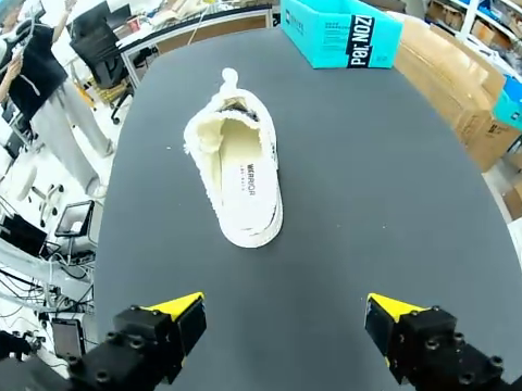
(1) Not the length, the width: how wide is the shoe near x=230, y=138? Use a full sentence.
Solution: The breadth of the shoe near x=230, y=138 is about 3.5 inches.
(2) From where the camera stands, is the shoe near x=230, y=138 or the teal shoebox near x=338, y=30 closer? Use a full sentence.
Solution: Of the teal shoebox near x=338, y=30 and the shoe near x=230, y=138, the one nearer the lens is the shoe.
(3) Find the depth of the insole. Use a full sentence.
Solution: Judging by eye, the insole is 11.0 inches from the camera.
